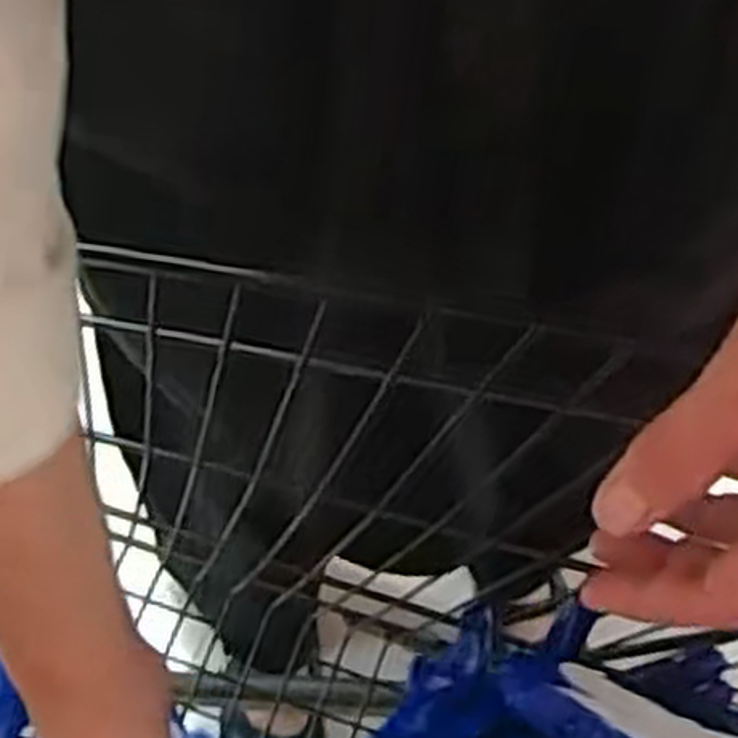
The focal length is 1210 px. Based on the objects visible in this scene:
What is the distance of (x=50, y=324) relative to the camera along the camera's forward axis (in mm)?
351

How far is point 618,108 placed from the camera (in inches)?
17.24

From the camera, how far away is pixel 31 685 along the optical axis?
0.381 meters

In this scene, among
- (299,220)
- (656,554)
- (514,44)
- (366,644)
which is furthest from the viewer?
(366,644)

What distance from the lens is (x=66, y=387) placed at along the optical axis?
0.364 meters

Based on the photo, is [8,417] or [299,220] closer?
[8,417]

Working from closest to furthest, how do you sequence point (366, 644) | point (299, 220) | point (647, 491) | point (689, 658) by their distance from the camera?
1. point (647, 491)
2. point (299, 220)
3. point (689, 658)
4. point (366, 644)

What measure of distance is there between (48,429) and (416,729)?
27.6 cm

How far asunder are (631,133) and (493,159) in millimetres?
48

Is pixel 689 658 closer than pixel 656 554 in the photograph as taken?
No

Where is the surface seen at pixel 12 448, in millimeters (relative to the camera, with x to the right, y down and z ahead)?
(-104, 23, 347)

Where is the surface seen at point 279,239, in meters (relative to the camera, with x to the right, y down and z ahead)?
(-0.035, -0.051, 0.484)

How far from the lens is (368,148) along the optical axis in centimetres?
43.4

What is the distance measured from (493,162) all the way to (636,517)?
0.171m

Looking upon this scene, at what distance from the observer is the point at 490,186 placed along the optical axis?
46.2cm

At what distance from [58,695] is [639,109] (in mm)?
279

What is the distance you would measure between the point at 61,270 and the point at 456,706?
304mm

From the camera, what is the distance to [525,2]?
1.276 feet

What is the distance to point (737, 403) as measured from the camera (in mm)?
298

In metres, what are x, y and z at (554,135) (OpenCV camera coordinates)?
(0.064, -0.081, 0.446)

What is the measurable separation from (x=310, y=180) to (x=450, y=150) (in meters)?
0.052

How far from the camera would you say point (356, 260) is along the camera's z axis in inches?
18.78

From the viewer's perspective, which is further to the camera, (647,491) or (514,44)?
(514,44)
